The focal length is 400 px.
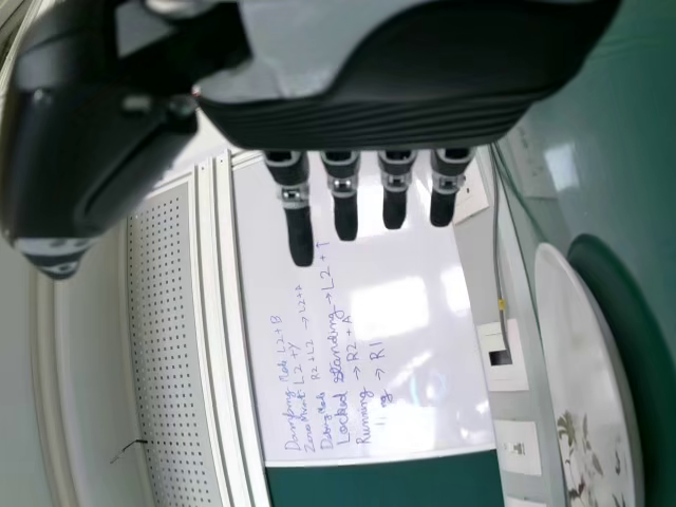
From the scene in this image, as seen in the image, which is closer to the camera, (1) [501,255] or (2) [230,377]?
(1) [501,255]

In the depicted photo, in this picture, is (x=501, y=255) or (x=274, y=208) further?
(x=274, y=208)

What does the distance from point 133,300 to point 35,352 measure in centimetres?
32.5

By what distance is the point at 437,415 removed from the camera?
2.138ft

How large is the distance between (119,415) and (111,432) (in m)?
0.05

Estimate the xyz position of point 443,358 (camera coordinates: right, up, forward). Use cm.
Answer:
(14.1, -17.9, 65.8)

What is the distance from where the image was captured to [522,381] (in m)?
0.53

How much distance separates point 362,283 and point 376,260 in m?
0.05

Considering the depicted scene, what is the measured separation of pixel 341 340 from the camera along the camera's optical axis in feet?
2.46

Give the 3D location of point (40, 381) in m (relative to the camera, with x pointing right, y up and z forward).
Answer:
(-0.742, -0.297, 0.718)

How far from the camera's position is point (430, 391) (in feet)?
2.18

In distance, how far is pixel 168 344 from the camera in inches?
36.56

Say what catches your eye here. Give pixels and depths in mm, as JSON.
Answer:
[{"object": "perforated panel", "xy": [169, 318], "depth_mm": 939}]

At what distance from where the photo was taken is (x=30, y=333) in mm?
726

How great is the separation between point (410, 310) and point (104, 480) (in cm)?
87.6

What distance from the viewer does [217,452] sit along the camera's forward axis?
0.83m

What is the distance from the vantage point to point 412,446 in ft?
2.19

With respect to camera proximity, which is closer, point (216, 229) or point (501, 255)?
point (501, 255)
